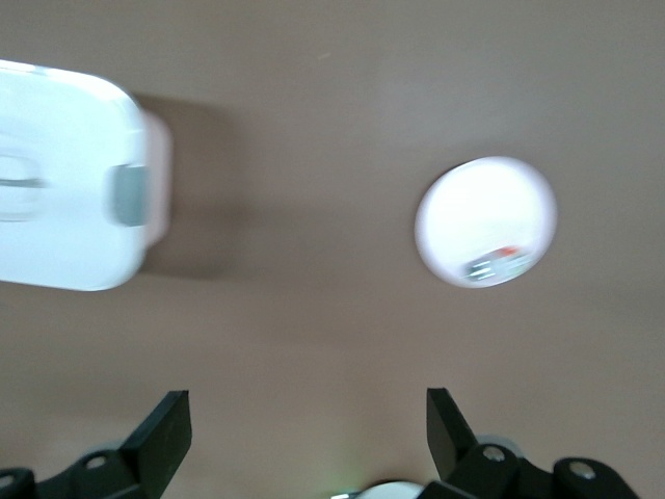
point x=293, y=320 observed depth: 632 mm
point x=295, y=426 observed depth: 675 mm
point x=398, y=263 observed depth: 605 mm
point x=513, y=71 observed depth: 539 mm
